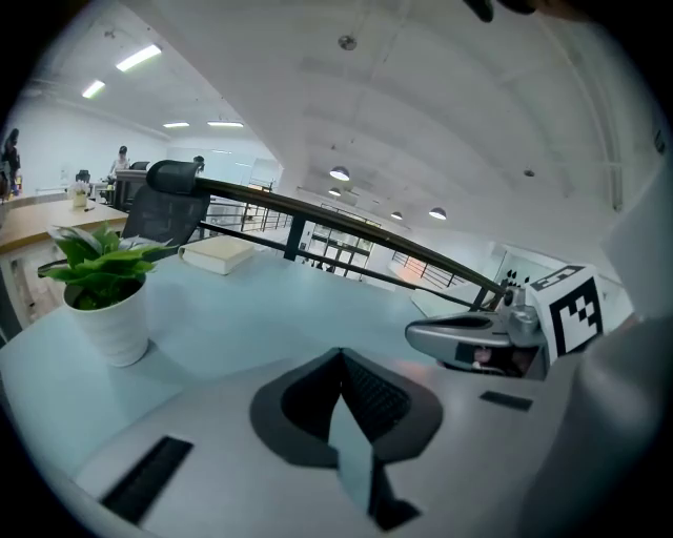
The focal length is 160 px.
Q1. camera to the spot at pixel x=285, y=318 distance pls
Measure in centimetres. Return JSON.
A1. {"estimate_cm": 31.3}

Q2. What is the direct line distance between the spot at pixel x=460, y=226 and the spot at pixel x=410, y=299 in centimetres? Return JSON.
A2. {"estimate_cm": 547.0}

Q3. Report the depth value at the spot at pixel x=410, y=299. Measure in centimetres. Return JSON.
A3. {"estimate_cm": 71.9}

Q4. For the spot at pixel x=310, y=288 and the spot at pixel x=382, y=333, how much farther from the camera is the first in centimetres? Return JSON.
A4. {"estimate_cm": 10.8}

